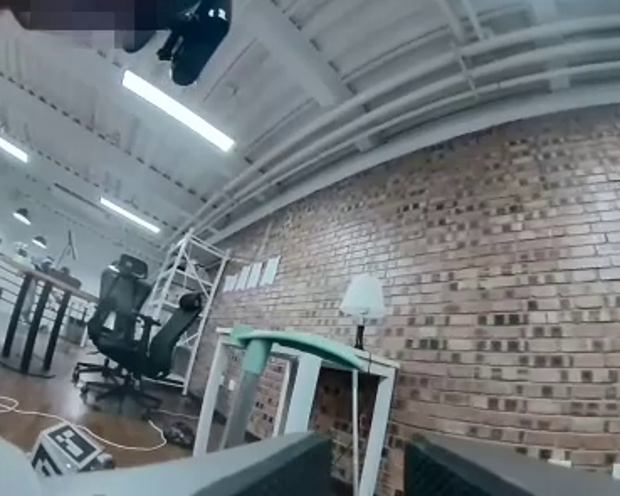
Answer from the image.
The camera is separated from point (521, 157) by 1.13 meters.
Out of point (288, 120) and point (590, 380), closest to the camera is point (590, 380).
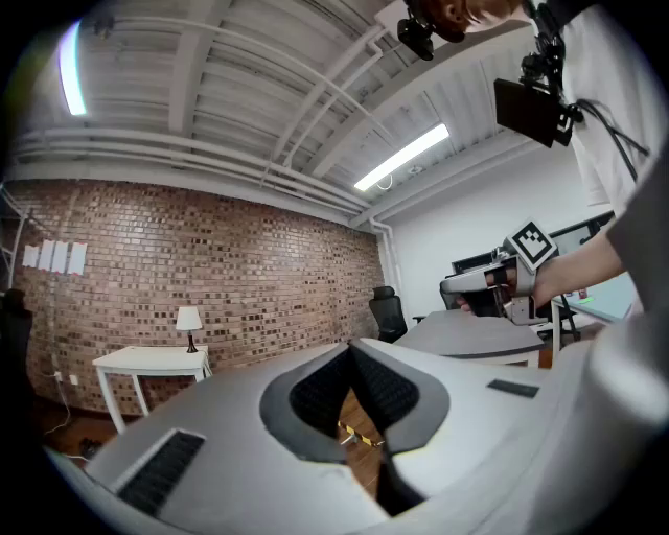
The camera is separated from point (208, 177) by 1.34 meters.
Out of point (359, 330) and point (247, 168), closest to the camera is point (247, 168).
